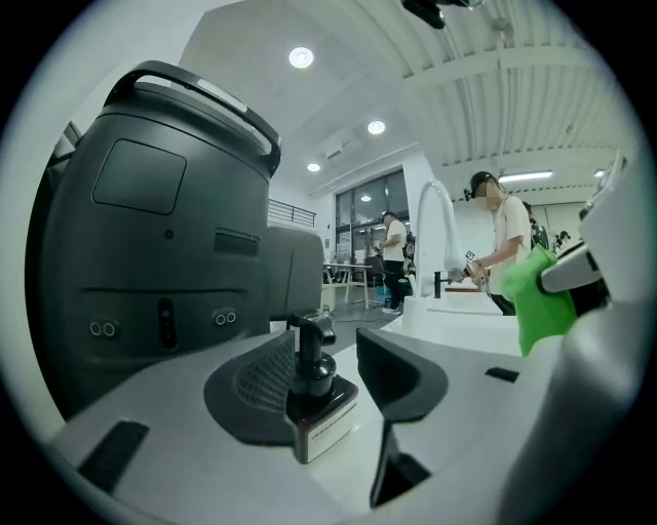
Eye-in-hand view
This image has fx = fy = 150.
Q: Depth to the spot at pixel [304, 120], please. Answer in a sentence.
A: Relative to the camera, the spot at pixel [304, 120] sits at a depth of 3.51 m.
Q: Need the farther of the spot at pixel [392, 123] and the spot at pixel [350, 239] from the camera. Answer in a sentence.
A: Depth comparison of the spot at pixel [392, 123] and the spot at pixel [350, 239]: the farther is the spot at pixel [350, 239].
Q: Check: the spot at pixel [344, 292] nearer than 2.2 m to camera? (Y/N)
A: N
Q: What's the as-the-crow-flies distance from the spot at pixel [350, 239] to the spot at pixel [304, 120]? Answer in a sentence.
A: The Euclidean distance from the spot at pixel [350, 239] to the spot at pixel [304, 120] measures 4.31 m.
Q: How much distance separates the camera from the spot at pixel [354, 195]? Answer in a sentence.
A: The spot at pixel [354, 195] sits 5.84 m from the camera.
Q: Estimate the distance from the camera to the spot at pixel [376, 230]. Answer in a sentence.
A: The spot at pixel [376, 230] lies at roughly 5.28 m from the camera.
